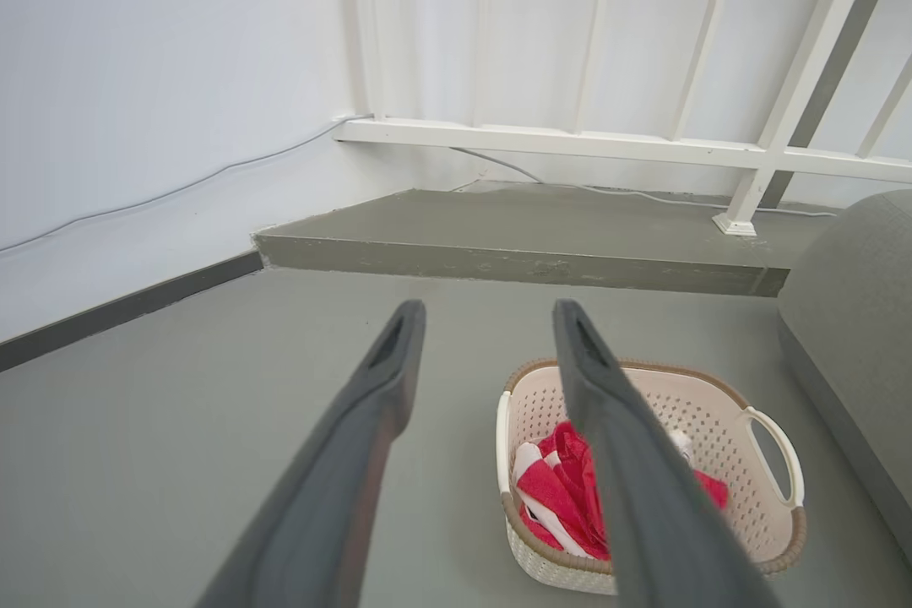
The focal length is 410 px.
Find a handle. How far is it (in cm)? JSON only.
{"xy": [793, 501], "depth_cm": 37.0}
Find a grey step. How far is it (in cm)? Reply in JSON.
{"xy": [523, 233], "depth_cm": 86.1}
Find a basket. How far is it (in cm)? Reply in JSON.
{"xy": [699, 408], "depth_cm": 50.6}
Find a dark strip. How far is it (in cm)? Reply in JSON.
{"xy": [148, 301], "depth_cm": 72.2}
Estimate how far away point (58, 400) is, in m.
0.58
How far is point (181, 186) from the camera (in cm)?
67.1
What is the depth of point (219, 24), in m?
0.59
